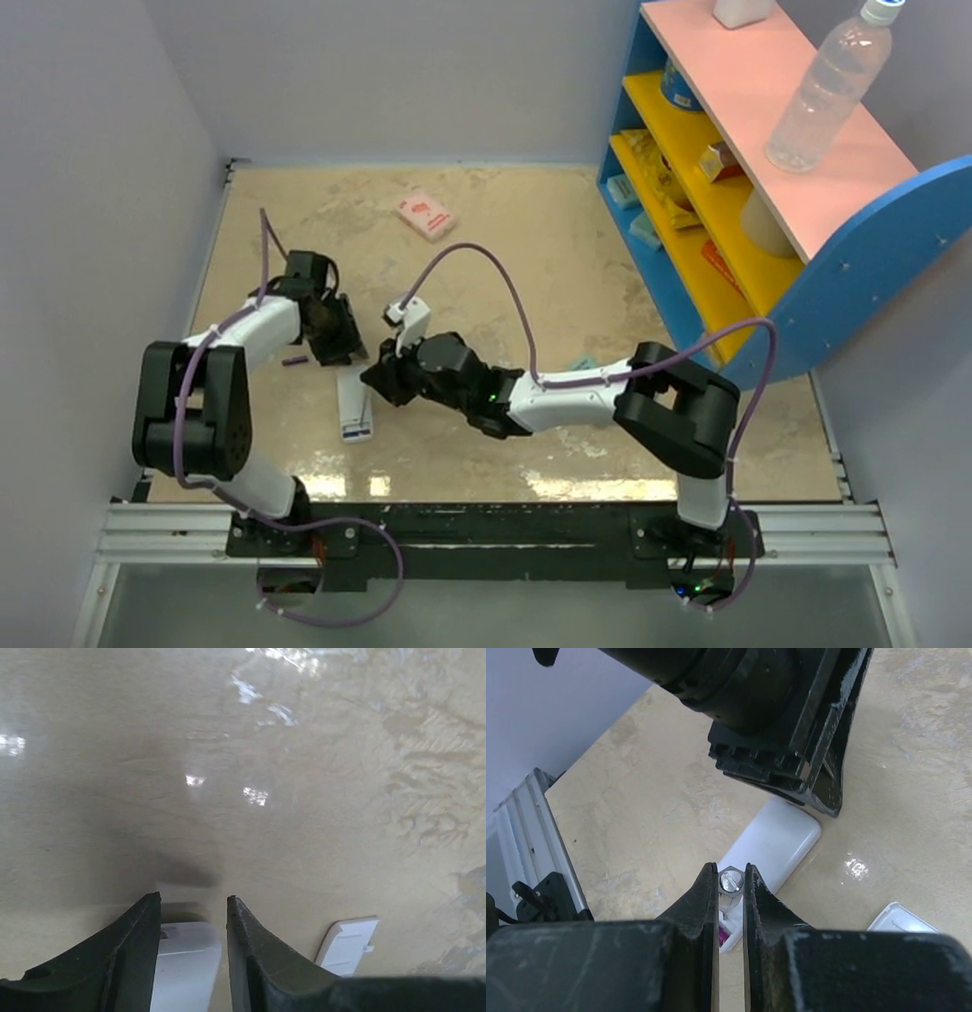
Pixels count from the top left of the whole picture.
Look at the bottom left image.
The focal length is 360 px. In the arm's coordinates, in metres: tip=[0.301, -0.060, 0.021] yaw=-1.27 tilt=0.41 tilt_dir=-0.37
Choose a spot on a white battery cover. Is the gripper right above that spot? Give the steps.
White battery cover: at (348, 944)
Spot straight below the gripper: (188, 888)
Gap right in the image ≈ 0.094 m
Gap up in the image ≈ -0.061 m
Image right, in the arm's axes = (cos(yaw), sin(yaw)) = (cos(-1.27), sin(-1.27)) = (0.296, -0.955)
Image up, in the arm's axes = (-sin(yaw), cos(yaw)) = (0.955, 0.296)
Move = gap right × image right + gap up × image up = 0.094 × (0.296, -0.955) + (-0.061) × (0.955, 0.296) = (-0.030, -0.108) m
New position = tip + move = (0.301, -0.060) + (-0.030, -0.108) = (0.271, -0.168) m
Distance to move = √((-0.030)² + (-0.108)²) = 0.112 m
Lined up (within 0.02 m)? 0.112 ≥ 0.02, so no
